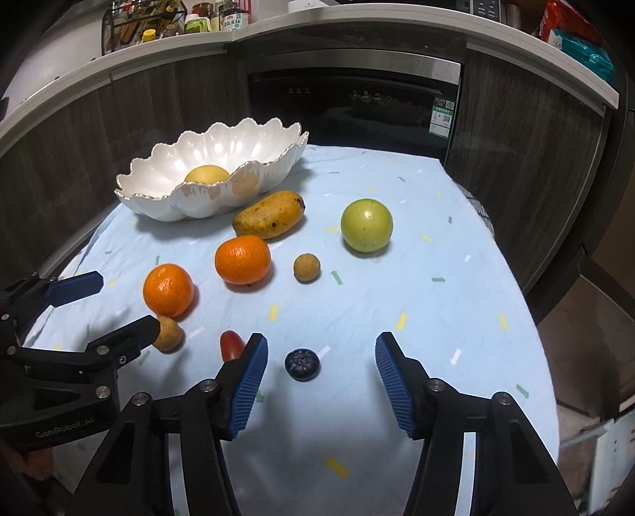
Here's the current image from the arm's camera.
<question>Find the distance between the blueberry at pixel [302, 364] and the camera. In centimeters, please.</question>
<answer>Maybe 14.2 cm.</answer>
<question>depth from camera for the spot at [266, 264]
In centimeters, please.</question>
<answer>18.8 cm or so.</answer>
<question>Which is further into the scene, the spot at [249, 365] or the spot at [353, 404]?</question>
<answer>It's the spot at [353, 404].</answer>
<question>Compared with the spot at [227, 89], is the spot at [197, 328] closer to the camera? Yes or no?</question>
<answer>Yes.</answer>
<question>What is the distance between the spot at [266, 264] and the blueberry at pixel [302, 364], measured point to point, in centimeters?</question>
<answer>It comes to 8.4 cm.</answer>
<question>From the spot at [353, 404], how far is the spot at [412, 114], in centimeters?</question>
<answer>52.4 cm or so.</answer>
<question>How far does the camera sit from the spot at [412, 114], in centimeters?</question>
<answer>About 40.4 cm from the camera.</answer>
